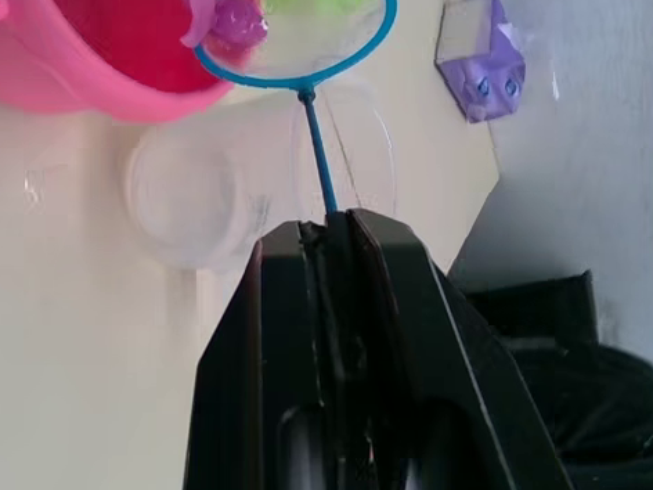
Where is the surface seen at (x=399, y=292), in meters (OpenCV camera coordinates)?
(0.009, 0.006, 0.066)

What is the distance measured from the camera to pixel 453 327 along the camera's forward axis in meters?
0.06

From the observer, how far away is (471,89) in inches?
26.69

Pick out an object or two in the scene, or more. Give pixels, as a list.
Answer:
- net (292, 17)

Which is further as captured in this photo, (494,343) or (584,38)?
(584,38)

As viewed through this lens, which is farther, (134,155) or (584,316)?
(584,316)

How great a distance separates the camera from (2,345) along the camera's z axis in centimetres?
22.1

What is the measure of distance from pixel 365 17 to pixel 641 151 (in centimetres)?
72.7

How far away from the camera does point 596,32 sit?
0.71m

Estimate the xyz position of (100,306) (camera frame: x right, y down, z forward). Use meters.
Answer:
(-0.109, 0.030, 0.261)

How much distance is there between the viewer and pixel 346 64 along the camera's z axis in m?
0.19

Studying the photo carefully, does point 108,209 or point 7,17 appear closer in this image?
point 7,17

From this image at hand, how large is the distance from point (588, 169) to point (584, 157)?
0.069 feet

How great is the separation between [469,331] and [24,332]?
8.73 inches

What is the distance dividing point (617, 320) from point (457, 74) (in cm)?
52.2

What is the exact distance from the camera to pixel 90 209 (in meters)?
0.25

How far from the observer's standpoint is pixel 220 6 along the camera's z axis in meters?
0.18

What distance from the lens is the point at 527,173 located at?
85.4 centimetres
